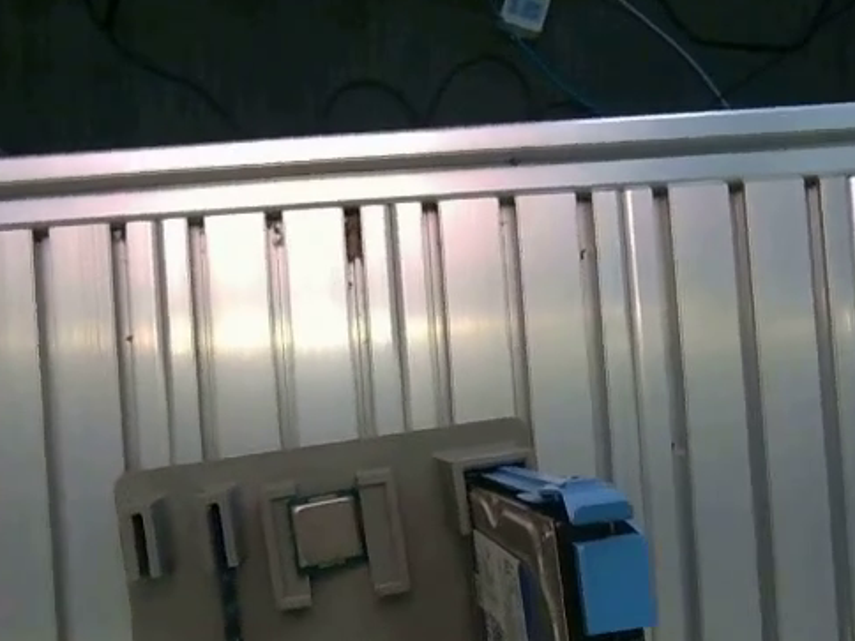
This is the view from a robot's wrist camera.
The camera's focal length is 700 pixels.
- Tell me how wide the processor chip near (324, 528) is.
- Just about 0.033 m.
- What's the depth of the blue rails near (603, 560) in this frame?
- It's 0.195 m away.
- Find the distance between the processor chip near (324, 528) and the camera.
- Roughly 0.337 m from the viewpoint.
